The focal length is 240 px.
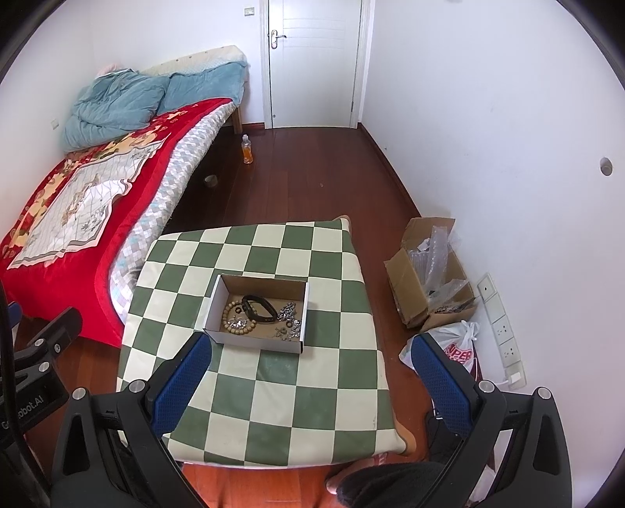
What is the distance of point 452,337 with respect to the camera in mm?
723

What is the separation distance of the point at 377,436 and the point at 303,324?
0.256m

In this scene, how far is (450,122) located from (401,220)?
0.677 metres

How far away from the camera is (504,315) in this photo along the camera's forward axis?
63.7 centimetres

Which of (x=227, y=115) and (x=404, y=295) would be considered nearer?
(x=404, y=295)

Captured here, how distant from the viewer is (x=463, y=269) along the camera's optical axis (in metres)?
0.896

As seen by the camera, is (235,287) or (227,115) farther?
(227,115)

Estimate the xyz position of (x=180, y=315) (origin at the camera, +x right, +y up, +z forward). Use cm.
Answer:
(-29.5, -11.4, 48.0)

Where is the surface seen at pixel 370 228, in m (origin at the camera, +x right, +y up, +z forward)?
(0.331, 0.209, 1.316)

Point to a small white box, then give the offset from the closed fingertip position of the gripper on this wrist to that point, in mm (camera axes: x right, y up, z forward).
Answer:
[256, 340], offset (-97, -95, 272)

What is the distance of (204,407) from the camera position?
1.206ft

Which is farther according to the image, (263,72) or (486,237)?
(263,72)

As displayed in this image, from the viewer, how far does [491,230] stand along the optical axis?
28.02 inches

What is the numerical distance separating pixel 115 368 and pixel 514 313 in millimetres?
1625

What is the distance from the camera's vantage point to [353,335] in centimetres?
47.1

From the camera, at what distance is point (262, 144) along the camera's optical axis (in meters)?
1.928

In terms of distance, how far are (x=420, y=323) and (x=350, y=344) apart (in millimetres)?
561

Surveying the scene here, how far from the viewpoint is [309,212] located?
137.4cm

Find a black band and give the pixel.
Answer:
(258,307)
